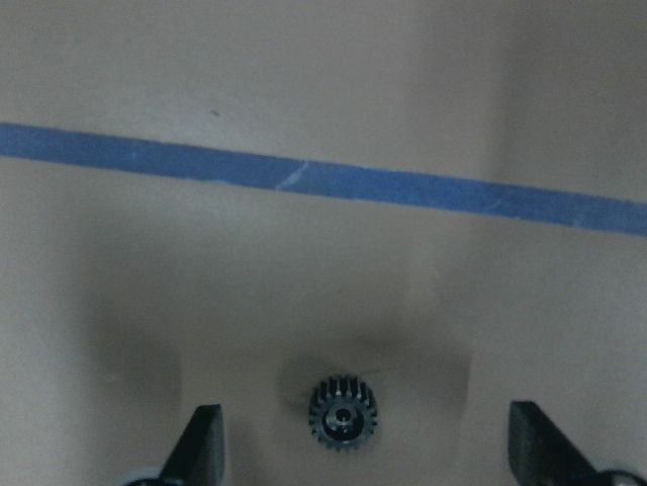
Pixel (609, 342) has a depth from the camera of 15.0 cm.
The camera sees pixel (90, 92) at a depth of 13.7 cm.
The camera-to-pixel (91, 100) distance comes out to 13.8 cm.
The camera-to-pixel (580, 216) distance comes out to 14.1 cm.
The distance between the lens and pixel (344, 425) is 15.1 cm.
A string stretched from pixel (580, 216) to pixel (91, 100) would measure 15.0 cm.
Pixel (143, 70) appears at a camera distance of 13.6 cm.
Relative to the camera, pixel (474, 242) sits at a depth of 14.4 cm.
